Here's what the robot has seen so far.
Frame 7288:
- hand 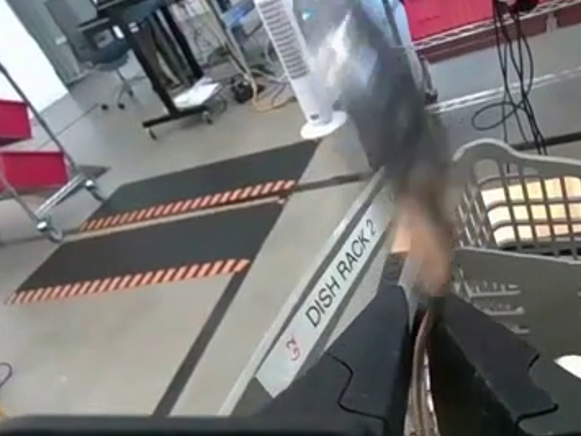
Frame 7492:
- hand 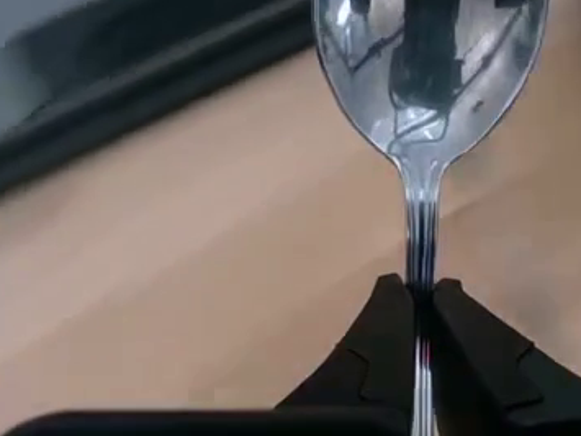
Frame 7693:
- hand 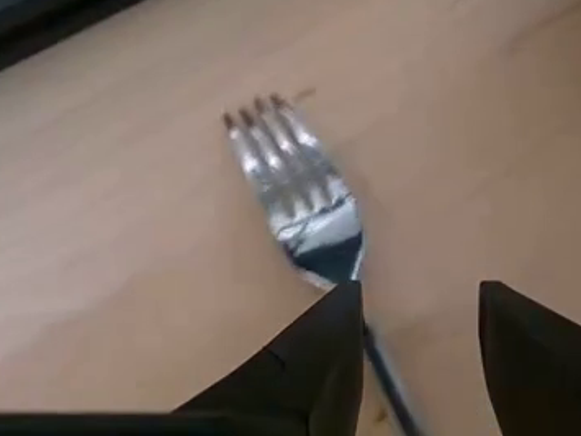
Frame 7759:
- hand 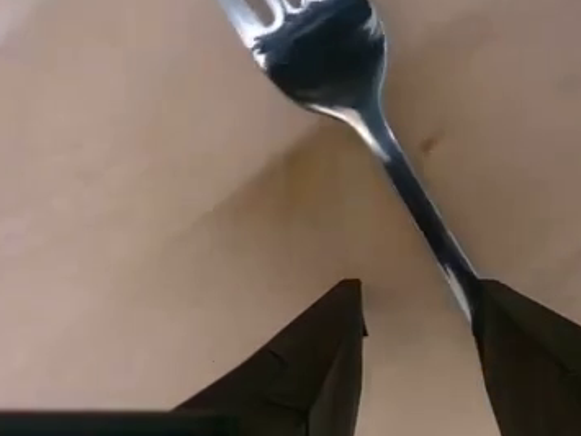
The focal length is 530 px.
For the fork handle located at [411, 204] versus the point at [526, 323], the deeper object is the fork handle located at [411, 204].
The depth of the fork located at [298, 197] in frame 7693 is 0.13 metres.
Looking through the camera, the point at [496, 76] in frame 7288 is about 2.25 metres away.
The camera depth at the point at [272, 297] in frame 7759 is 0.11 metres.
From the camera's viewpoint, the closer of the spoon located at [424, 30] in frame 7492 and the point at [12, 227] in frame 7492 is the spoon located at [424, 30] in frame 7492.
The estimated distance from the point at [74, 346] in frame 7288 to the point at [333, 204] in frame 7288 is 1.17 metres.
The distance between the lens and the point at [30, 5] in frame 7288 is 4.99 metres.
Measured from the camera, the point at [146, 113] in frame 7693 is 0.14 metres away.
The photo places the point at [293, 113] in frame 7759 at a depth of 0.10 metres.
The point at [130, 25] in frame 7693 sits 0.15 metres from the camera.
